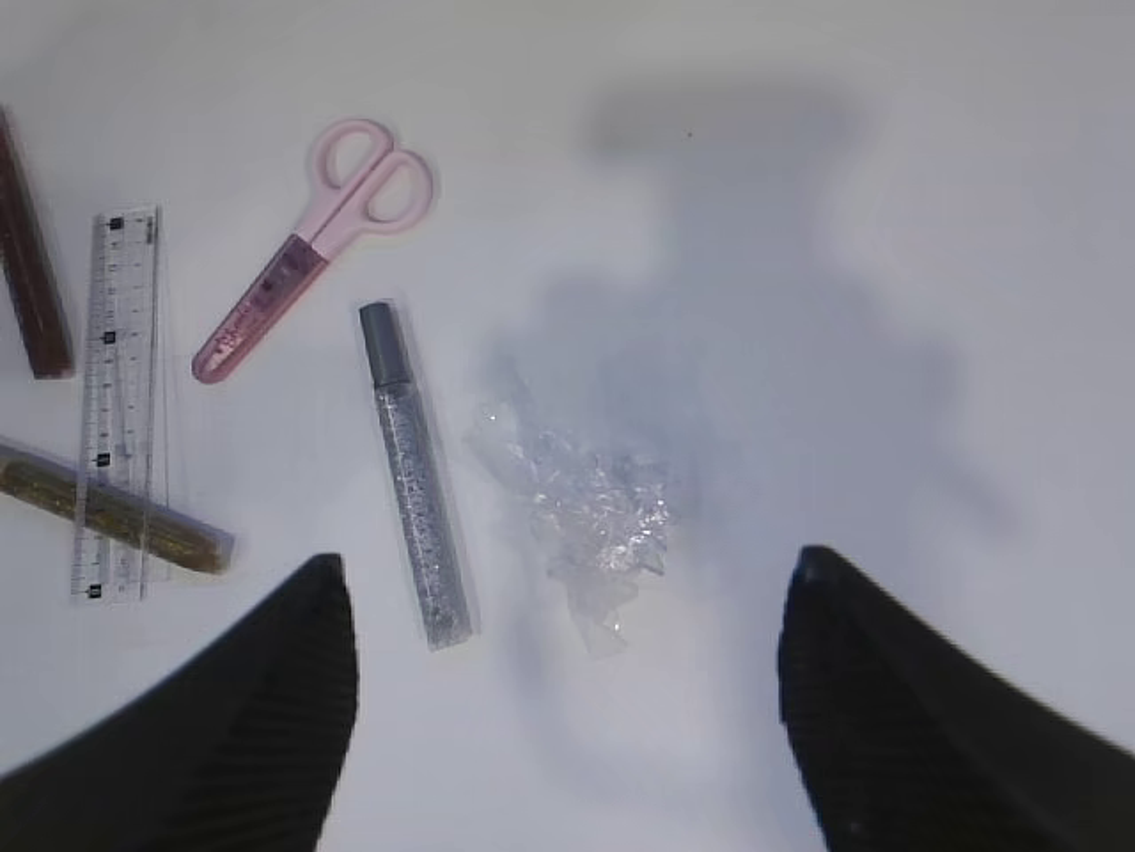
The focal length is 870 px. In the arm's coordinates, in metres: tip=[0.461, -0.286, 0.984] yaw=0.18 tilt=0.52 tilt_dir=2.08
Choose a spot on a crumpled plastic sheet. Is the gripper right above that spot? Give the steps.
Crumpled plastic sheet: pixel (586, 506)
Spot straight below the gripper: (649, 495)
Error right in the picture ≈ -0.023 m
Error up in the picture ≈ -0.004 m
Picture right, in the arm's axes = (cos(yaw), sin(yaw)) = (cos(0.18), sin(0.18)) = (0.984, 0.179)
Picture up, in the arm's axes = (-sin(yaw), cos(yaw)) = (-0.179, 0.984)
Move = error right × picture right + error up × picture up = -0.023 × (0.984, 0.179) + (-0.004) × (-0.179, 0.984) = (-0.022, -0.008) m
Target = tip + move = (0.461, -0.286) + (-0.022, -0.008) = (0.439, -0.294) m
Length of the move = √((-0.022)² + (-0.008)²) = 0.023 m
Lined up (within 0.02 m)? 0.023 ≥ 0.02, so no
